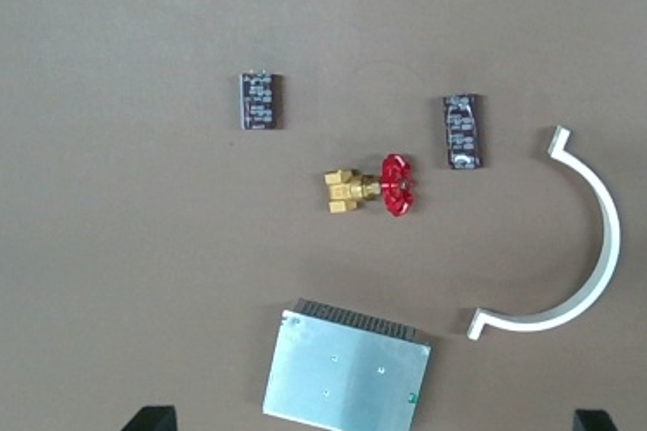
**To move the white curved clamp farther from the frame's centre, would a left or right pan of the camera help? Answer in JSON.**
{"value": "left"}

**If the photo were rotated a quarter turn counterclockwise, would the white curved clamp end up nearer the bottom or top? Answer in JSON.**
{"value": "top"}

